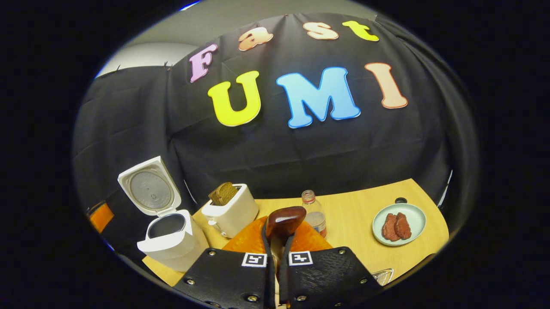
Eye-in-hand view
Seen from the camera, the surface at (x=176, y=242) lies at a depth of twenty centimetres.
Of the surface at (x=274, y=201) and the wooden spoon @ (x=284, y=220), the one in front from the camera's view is the wooden spoon @ (x=284, y=220).
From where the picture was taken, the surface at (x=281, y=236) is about nine centimetres away.
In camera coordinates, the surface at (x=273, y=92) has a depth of sixty centimetres.
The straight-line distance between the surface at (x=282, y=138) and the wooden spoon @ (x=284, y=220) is fifty-eight centimetres.
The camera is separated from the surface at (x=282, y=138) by sixty-five centimetres.
